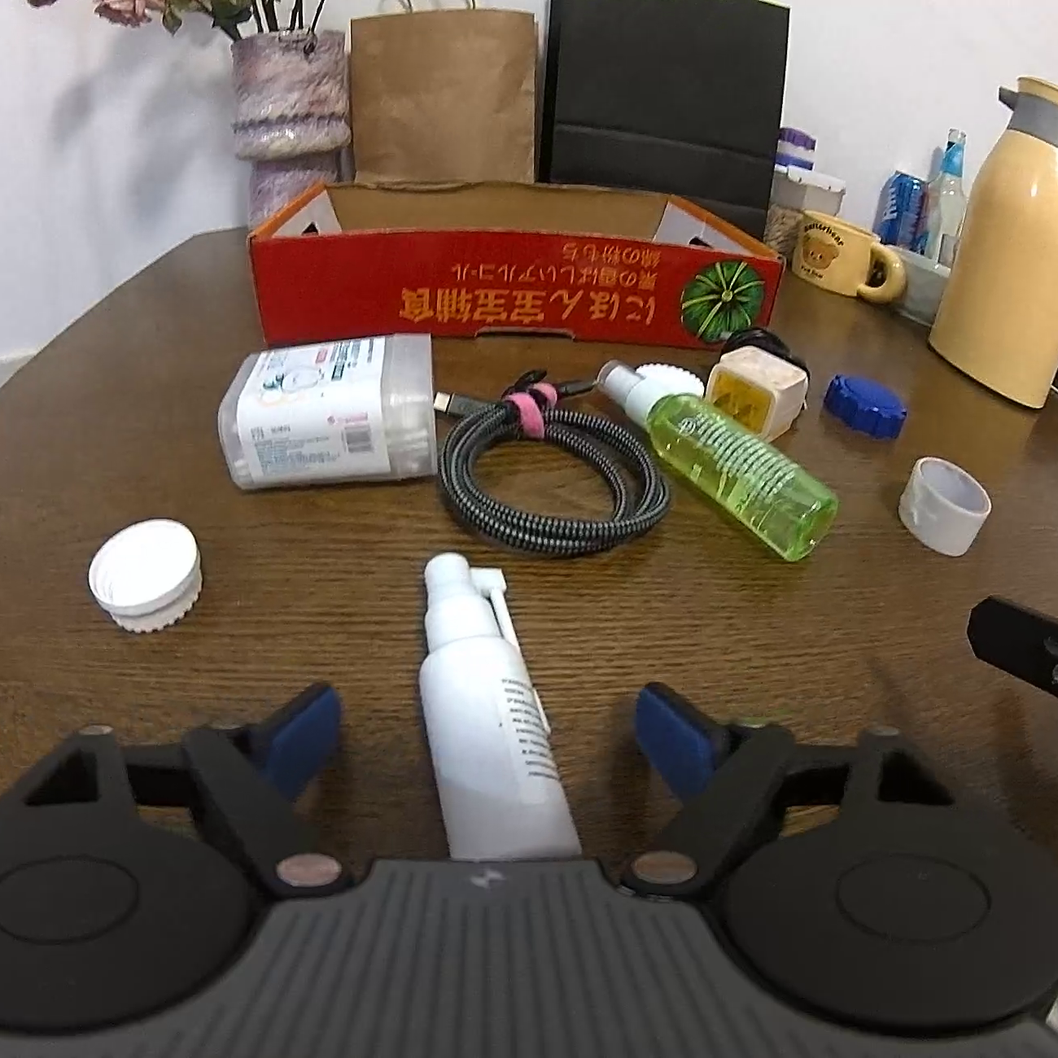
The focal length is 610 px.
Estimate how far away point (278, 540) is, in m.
0.214
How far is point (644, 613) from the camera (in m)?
0.196
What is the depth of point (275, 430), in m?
0.211
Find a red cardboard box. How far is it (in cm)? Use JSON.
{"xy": [518, 286], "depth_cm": 33.1}
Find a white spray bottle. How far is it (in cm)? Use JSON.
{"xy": [489, 717], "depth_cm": 13.3}
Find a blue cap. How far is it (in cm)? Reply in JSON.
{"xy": [865, 404], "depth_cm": 29.8}
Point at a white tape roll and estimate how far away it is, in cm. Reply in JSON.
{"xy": [945, 505], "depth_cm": 21.4}
